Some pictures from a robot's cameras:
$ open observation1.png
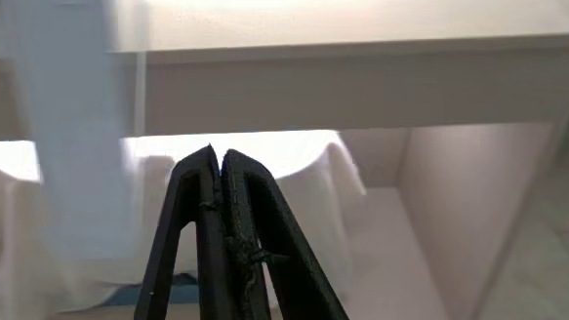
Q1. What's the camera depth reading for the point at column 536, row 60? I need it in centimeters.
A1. 65.7 cm.

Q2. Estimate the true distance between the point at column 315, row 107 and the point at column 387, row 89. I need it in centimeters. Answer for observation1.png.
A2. 7.1 cm.

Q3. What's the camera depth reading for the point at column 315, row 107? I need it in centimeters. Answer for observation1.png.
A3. 64.6 cm.

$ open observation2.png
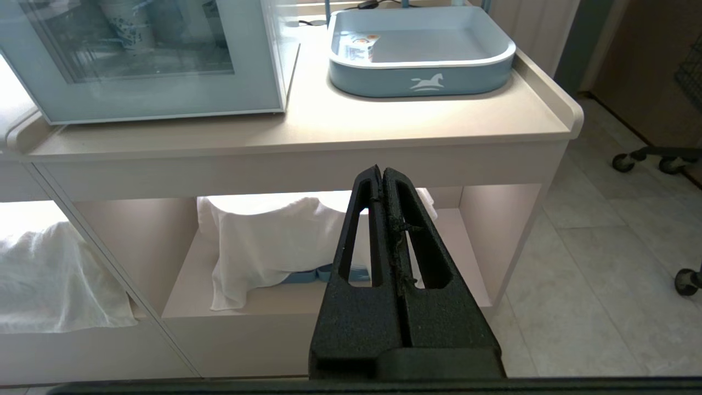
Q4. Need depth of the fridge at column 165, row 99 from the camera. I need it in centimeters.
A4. 54.9 cm.

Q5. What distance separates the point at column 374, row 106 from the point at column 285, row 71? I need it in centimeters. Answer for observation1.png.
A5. 10.3 cm.

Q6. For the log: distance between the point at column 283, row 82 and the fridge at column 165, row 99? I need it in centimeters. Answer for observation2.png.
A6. 18.3 cm.

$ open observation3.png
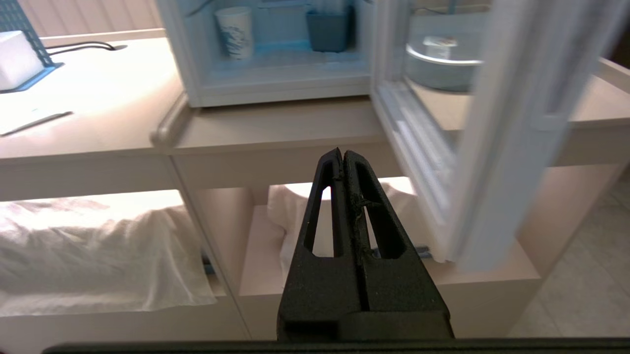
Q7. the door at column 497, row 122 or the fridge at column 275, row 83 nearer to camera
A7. The door.

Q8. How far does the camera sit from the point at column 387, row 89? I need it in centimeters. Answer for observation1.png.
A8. 64.8 cm.

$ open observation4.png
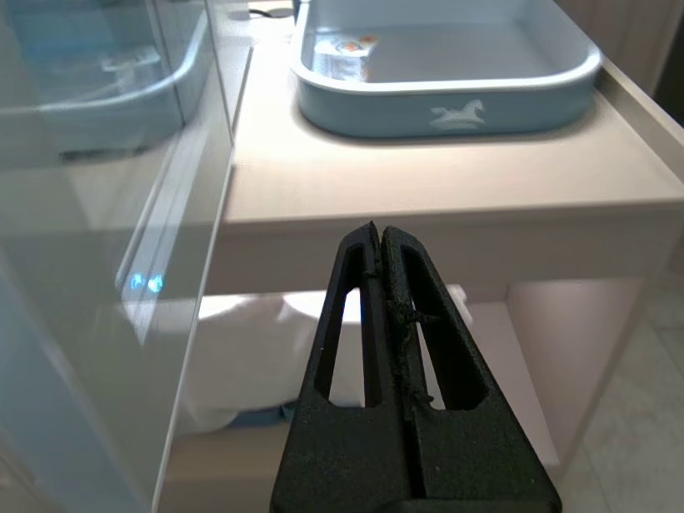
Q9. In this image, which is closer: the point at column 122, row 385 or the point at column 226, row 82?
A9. The point at column 122, row 385.

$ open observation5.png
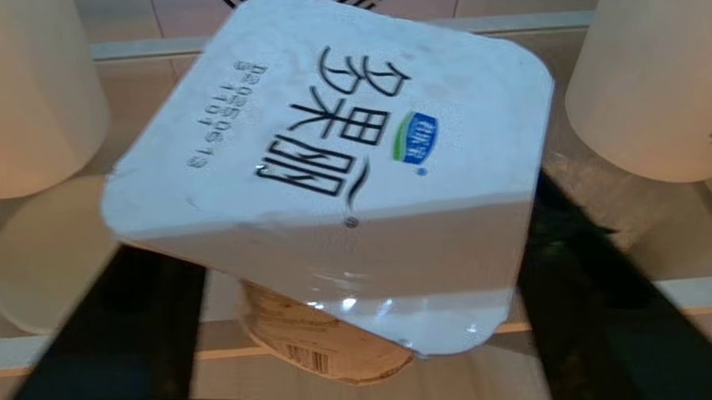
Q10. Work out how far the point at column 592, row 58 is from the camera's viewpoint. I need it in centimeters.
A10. 14.4 cm.

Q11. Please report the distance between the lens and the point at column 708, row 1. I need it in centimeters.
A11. 11.3 cm.

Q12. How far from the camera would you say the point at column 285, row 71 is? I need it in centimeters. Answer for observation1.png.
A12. 61.3 cm.

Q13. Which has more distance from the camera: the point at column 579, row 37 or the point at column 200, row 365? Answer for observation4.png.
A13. The point at column 200, row 365.

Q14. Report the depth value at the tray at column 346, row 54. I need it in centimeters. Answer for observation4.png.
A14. 60.5 cm.

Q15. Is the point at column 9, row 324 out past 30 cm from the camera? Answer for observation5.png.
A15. No.

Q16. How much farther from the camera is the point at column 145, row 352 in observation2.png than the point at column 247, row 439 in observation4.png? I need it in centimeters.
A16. 13.8 cm.

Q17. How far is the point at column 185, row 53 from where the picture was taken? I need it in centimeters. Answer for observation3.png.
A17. 54.7 cm.

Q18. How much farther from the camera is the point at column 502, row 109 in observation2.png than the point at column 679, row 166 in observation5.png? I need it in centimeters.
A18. 42.1 cm.

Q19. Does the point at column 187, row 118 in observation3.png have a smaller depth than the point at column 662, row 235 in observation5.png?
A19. No.

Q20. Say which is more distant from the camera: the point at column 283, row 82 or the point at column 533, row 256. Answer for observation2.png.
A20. The point at column 533, row 256.

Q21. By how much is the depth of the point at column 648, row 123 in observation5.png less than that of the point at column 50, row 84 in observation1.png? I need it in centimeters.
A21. 13.2 cm.

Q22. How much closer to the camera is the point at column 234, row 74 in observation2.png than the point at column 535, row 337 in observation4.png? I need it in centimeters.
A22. 37.5 cm.

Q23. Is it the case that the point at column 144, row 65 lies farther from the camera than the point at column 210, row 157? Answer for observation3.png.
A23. Yes.

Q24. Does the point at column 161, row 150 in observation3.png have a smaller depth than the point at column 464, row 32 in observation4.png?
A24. Yes.

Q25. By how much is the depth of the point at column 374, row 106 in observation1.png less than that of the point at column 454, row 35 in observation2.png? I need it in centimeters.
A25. 16.4 cm.

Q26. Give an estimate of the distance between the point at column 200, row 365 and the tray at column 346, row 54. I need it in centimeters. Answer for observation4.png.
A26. 46.3 cm.

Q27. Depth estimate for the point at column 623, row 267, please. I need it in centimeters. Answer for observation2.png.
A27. 139.4 cm.

